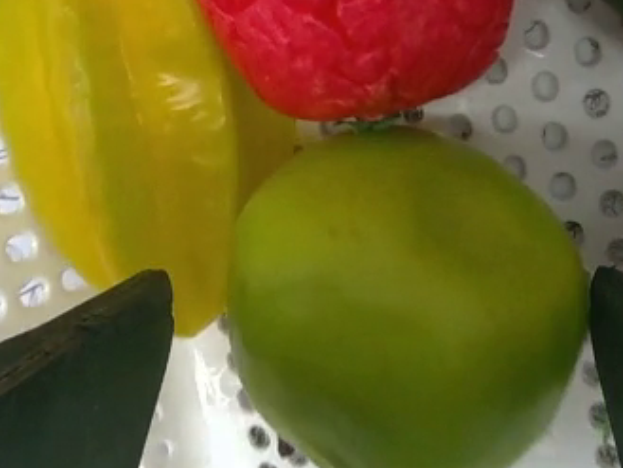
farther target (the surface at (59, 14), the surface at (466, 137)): surface at (466, 137)
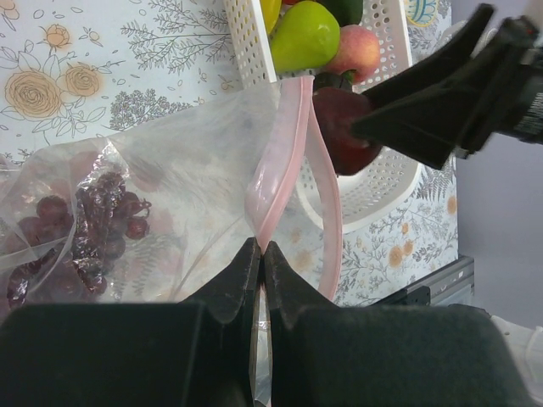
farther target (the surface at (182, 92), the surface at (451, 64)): surface at (182, 92)
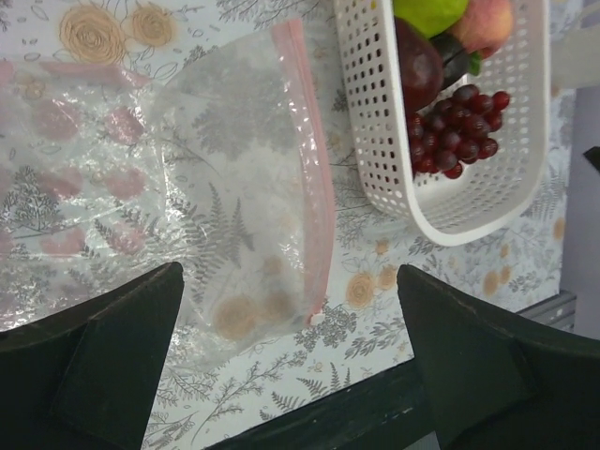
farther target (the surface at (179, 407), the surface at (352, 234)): surface at (352, 234)
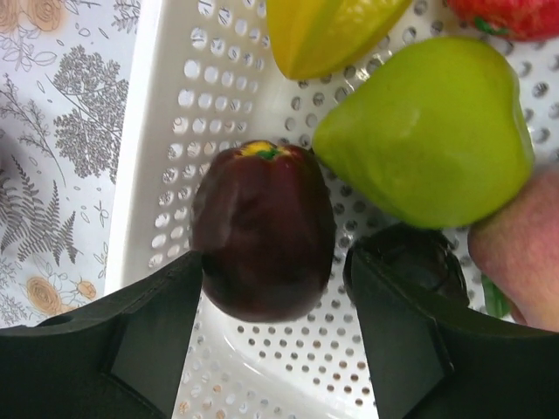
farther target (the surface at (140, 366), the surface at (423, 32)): surface at (423, 32)
